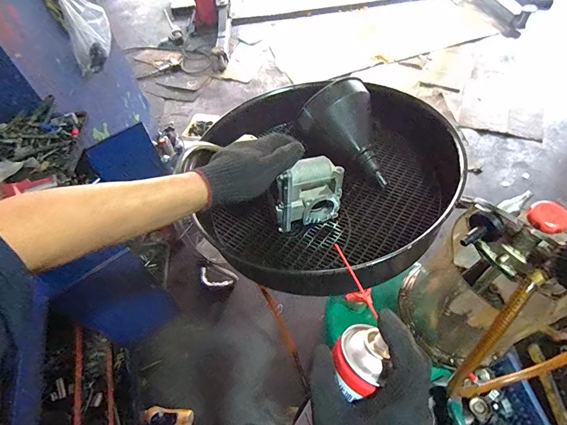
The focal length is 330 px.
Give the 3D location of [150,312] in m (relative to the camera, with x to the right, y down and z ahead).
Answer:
(-0.548, 0.411, 1.374)

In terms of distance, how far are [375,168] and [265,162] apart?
0.733 ft

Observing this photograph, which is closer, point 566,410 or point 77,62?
point 566,410

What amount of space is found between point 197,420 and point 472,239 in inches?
56.33

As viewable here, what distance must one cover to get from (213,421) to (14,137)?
1.37 metres

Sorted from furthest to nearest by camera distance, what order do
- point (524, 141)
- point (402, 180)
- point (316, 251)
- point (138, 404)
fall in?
1. point (524, 141)
2. point (138, 404)
3. point (402, 180)
4. point (316, 251)

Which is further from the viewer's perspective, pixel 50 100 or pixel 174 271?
pixel 174 271

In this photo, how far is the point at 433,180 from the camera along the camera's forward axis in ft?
1.86

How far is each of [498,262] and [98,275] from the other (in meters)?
1.06

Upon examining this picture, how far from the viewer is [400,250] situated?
15.60 inches

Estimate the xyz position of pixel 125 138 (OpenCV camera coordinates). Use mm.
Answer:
(-704, -330, 1486)

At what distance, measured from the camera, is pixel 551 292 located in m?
0.48

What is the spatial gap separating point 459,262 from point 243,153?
0.61 metres

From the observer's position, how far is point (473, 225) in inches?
19.73

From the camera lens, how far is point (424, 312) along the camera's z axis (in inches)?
29.15

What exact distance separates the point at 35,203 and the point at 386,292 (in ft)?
2.56

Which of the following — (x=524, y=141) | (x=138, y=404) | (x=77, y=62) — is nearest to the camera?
(x=138, y=404)

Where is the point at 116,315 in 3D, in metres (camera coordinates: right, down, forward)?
(-0.623, 0.386, 1.250)

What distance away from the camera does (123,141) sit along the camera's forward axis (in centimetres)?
148.0

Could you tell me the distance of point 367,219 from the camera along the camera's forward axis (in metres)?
0.54

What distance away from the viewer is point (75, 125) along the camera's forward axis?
51.47 inches

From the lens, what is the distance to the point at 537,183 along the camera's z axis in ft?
6.96

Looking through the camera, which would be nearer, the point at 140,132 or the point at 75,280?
the point at 75,280
